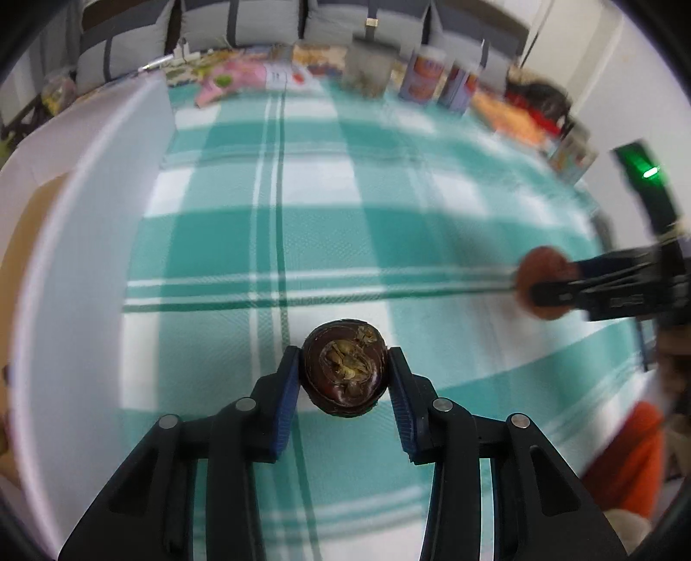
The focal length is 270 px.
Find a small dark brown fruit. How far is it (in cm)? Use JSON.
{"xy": [344, 376], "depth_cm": 9.8}
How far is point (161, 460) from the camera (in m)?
0.045
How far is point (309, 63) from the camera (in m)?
0.655
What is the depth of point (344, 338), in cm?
10.9
